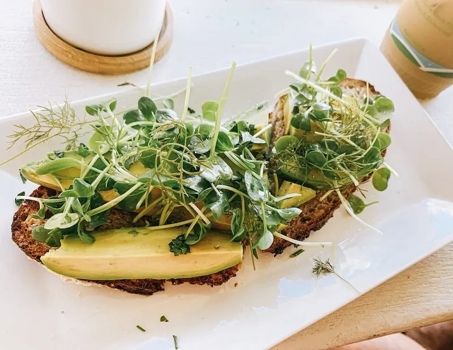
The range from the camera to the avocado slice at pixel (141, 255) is 294 millimeters.
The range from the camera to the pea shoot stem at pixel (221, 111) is 297 millimeters.
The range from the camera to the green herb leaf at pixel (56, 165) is 304 millimeters.
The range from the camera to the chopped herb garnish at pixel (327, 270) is 331 millimeters.
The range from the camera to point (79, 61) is 385 millimeters.
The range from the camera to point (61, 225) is 291 millimeters.
